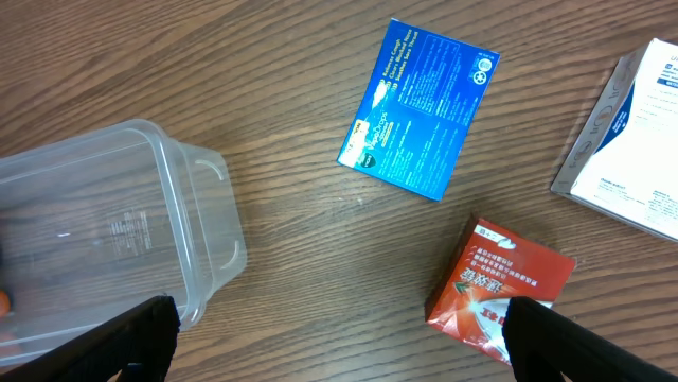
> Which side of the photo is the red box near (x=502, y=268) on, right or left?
Right
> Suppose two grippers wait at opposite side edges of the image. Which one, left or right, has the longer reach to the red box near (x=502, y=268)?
Left
